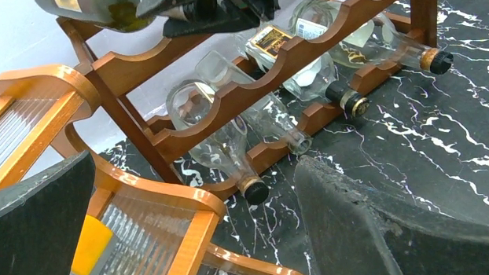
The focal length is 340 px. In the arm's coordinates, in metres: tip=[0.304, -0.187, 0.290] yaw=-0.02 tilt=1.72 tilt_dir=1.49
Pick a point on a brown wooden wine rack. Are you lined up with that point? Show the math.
Brown wooden wine rack: pixel (116, 71)
Spot straight below the gripper: below the picture
Error right in the picture: about -0.090 m
Error up in the picture: about 0.164 m
Picture right, in the arm's axes = (cos(yaw), sin(yaw)) = (cos(-0.02), sin(-0.02)) = (1.000, -0.020)
Picture up, in the arm's axes = (-sin(yaw), cos(yaw)) = (0.020, 1.000)
Move = error right * picture right + error up * picture up = -0.090 * (1.000, -0.020) + 0.164 * (0.020, 1.000) = (-0.087, 0.166) m
New position = tip + move = (0.304, -0.187) + (-0.087, 0.166) = (0.217, -0.021) m
Length of the move = sqrt((-0.087)^2 + 0.166^2) = 0.187 m
Lined up (within 0.02 m)? 0.187 >= 0.02, so no
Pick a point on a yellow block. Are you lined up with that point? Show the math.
Yellow block: pixel (96, 236)
Spot straight below the gripper: below the picture
Error right in the picture: about -0.134 m
Error up in the picture: about 0.048 m
Picture right, in the arm's axes = (cos(yaw), sin(yaw)) = (cos(-0.02), sin(-0.02)) = (1.000, -0.020)
Picture up, in the arm's axes = (-sin(yaw), cos(yaw)) = (0.020, 1.000)
Move = error right * picture right + error up * picture up = -0.134 * (1.000, -0.020) + 0.048 * (0.020, 1.000) = (-0.133, 0.051) m
New position = tip + move = (0.304, -0.187) + (-0.133, 0.051) = (0.171, -0.136) m
Length of the move = sqrt((-0.133)^2 + 0.051^2) = 0.142 m
Lined up (within 0.02 m)? 0.142 >= 0.02, so no
